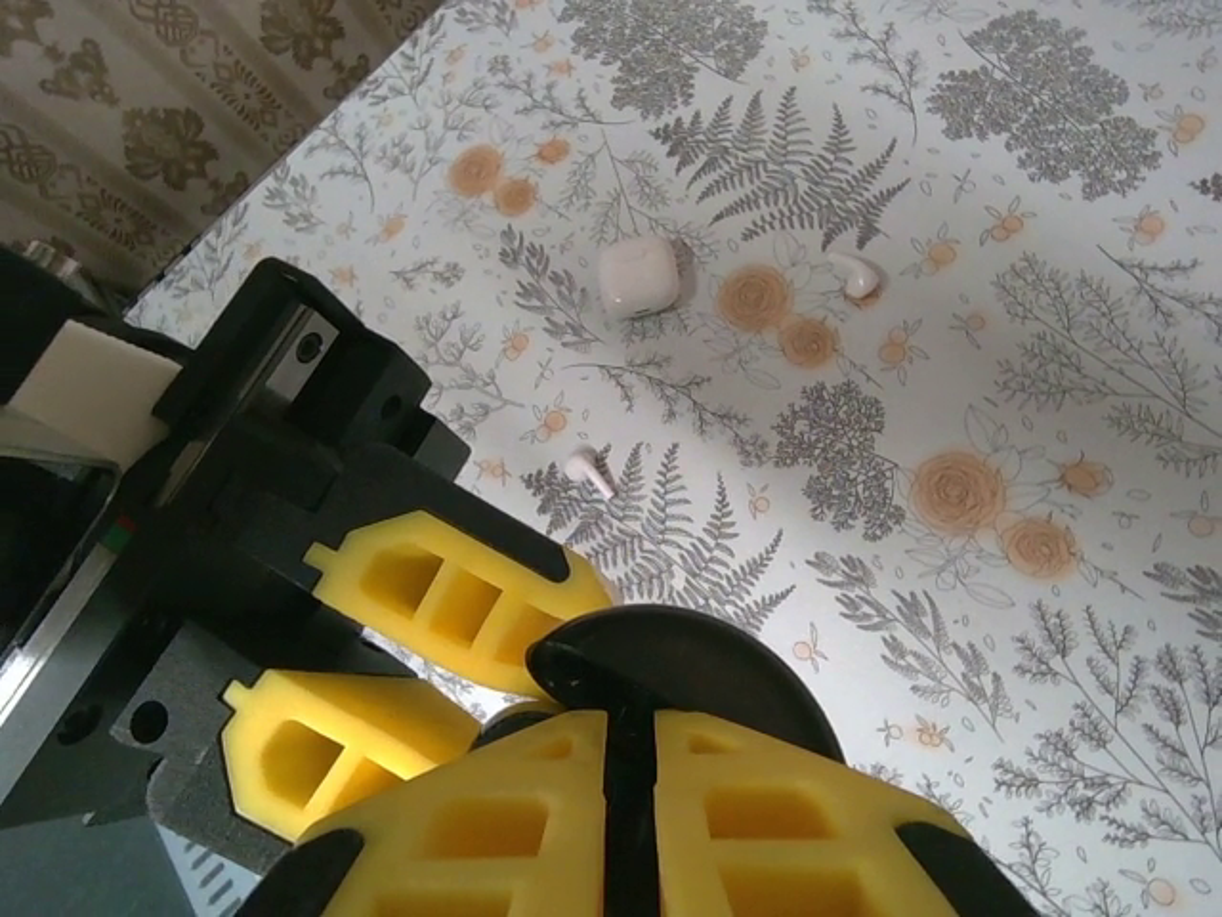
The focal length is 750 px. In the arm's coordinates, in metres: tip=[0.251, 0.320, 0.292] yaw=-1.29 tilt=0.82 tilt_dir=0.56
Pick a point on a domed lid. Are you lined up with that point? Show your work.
Domed lid: pixel (669, 669)
Where the gripper would land if lowered vertically: (789, 729)
Gap right in the picture ~ 0.006 m, ignoring height (the point only appears left of the landing spot because of the viewpoint)
Gap up in the picture ~ 0.009 m
Picture right, in the arm's axes = (cos(yaw), sin(yaw)) = (cos(-1.29), sin(-1.29)) = (0.277, -0.961)
Picture up, in the arm's axes = (-sin(yaw), cos(yaw)) = (0.961, 0.277)
Move = gap right * picture right + gap up * picture up = 0.006 * (0.277, -0.961) + 0.009 * (0.961, 0.277) = (0.010, -0.003) m
Goal = tip + move = (0.251, 0.320) + (0.010, -0.003) = (0.261, 0.317) m
Distance to move = sqrt(0.010**2 + (-0.003)**2) = 0.010 m
Lined up (within 0.02 m)? 0.010 < 0.02, so yes
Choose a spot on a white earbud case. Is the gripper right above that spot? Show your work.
White earbud case: pixel (638, 277)
Where the gripper would land if lowered vertically: (789, 729)
Gap right in the picture ~ -0.060 m
Gap up in the picture ~ 0.237 m
Picture right, in the arm's axes = (cos(yaw), sin(yaw)) = (cos(-1.29), sin(-1.29)) = (0.277, -0.961)
Picture up, in the arm's axes = (-sin(yaw), cos(yaw)) = (0.961, 0.277)
Move = gap right * picture right + gap up * picture up = -0.060 * (0.277, -0.961) + 0.237 * (0.961, 0.277) = (0.211, 0.123) m
Goal = tip + move = (0.251, 0.320) + (0.211, 0.123) = (0.462, 0.443) m
Distance to move = sqrt(0.211**2 + 0.123**2) = 0.244 m
Lined up (within 0.02 m)? 0.244 >= 0.02, so no
